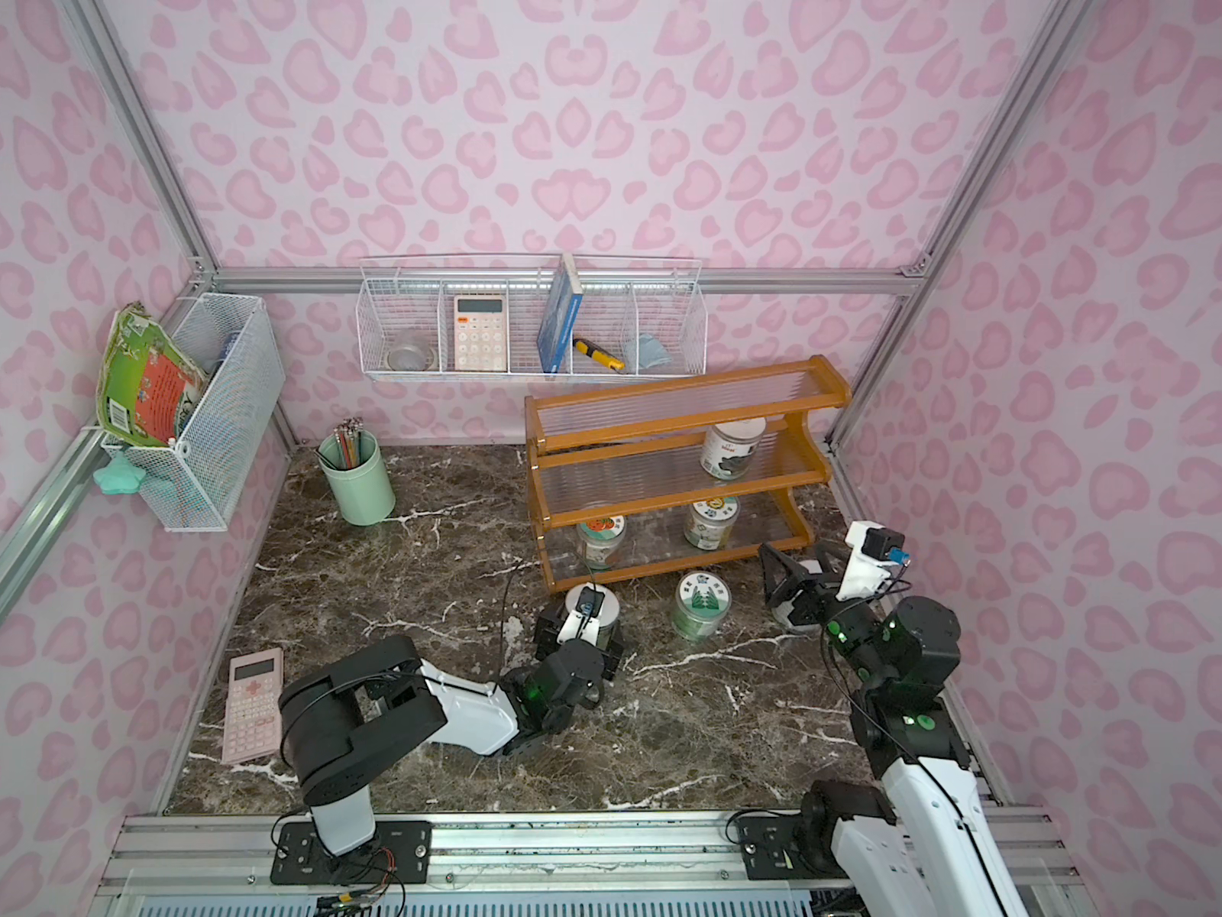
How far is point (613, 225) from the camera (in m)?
0.930
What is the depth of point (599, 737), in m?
0.848
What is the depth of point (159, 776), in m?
0.850
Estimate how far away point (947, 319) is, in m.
0.952
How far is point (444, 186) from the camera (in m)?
0.883
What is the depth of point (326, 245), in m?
0.949
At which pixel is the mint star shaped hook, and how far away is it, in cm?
(117, 477), 63.6 cm
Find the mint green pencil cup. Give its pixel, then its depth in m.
(363, 494), 1.035 m
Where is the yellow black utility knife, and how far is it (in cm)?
(594, 353), 97.0 cm
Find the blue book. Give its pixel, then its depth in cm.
(559, 317), 89.7 cm
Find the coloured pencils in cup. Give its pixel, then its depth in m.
(348, 434), 1.002 m
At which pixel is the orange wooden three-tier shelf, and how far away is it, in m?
(674, 473), 1.124 m
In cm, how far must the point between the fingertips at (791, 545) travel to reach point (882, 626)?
17.4
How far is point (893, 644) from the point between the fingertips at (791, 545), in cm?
19.9
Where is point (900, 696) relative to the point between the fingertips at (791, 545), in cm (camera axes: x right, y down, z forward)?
3.6, 13.7, -16.8
